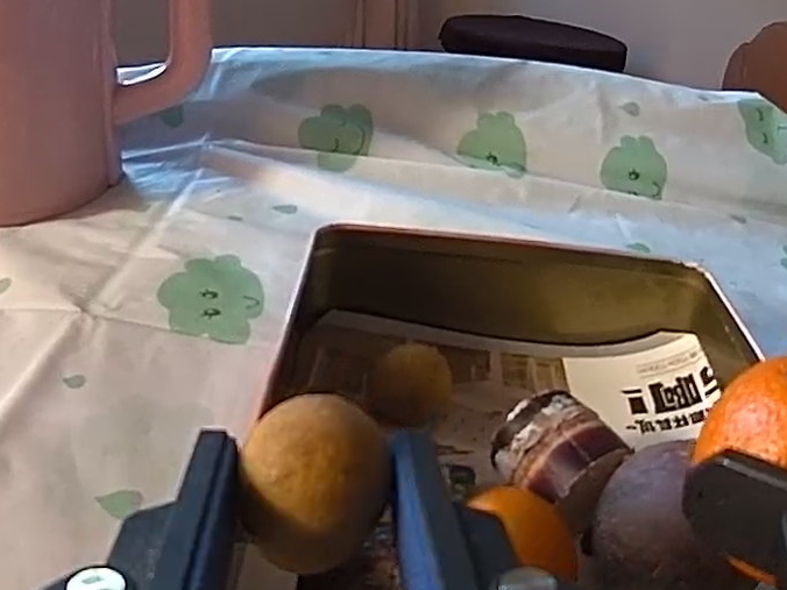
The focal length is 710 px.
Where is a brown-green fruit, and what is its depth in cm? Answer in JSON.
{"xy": [317, 461], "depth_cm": 10.6}
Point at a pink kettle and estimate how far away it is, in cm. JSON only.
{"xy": [6, 93], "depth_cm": 32.8}
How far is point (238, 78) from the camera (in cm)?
44.5
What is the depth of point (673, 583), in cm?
13.7
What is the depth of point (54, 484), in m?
0.195
